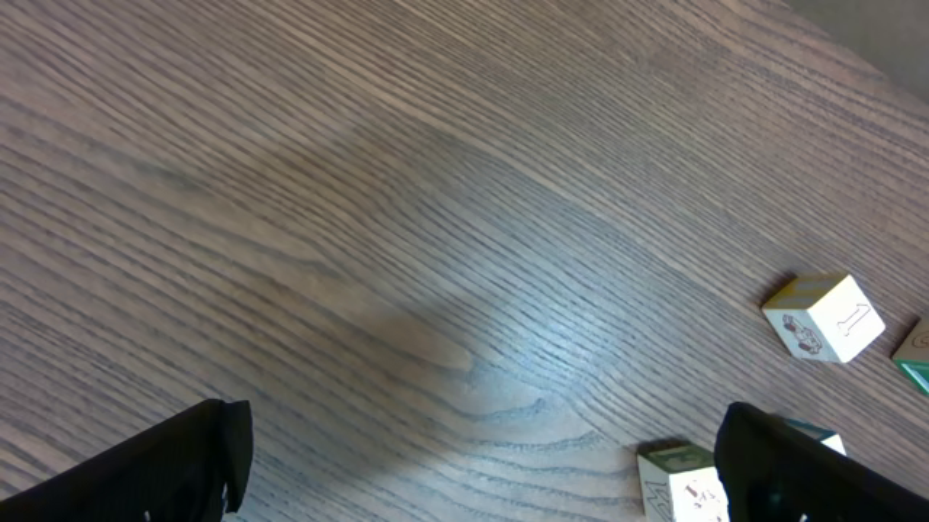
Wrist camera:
**Tell me the along-axis distance from the gripper's tips to the white cube located at (x=820, y=312).**
approx. 11.0 centimeters

**My fingers vs the white cube located at (x=820, y=312): how far apart, left to right?**
16.1 centimeters to the right

